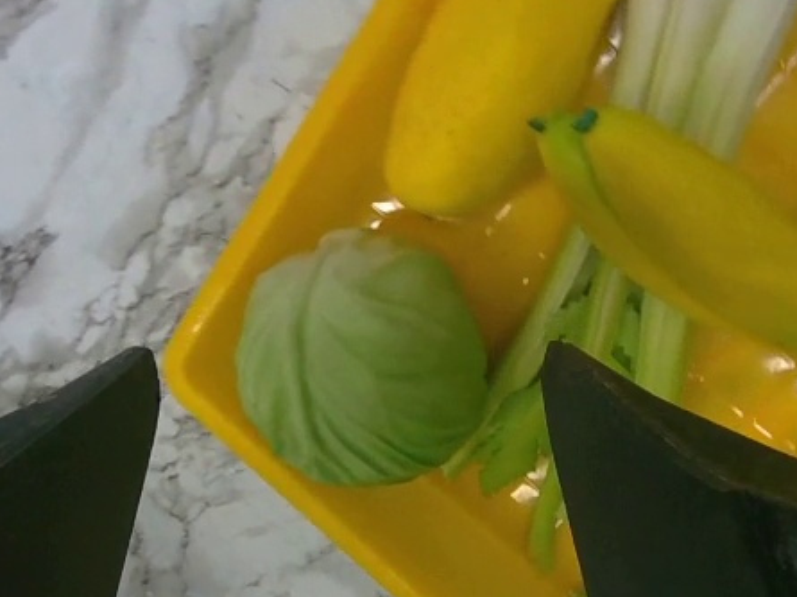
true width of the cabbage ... 9 cm
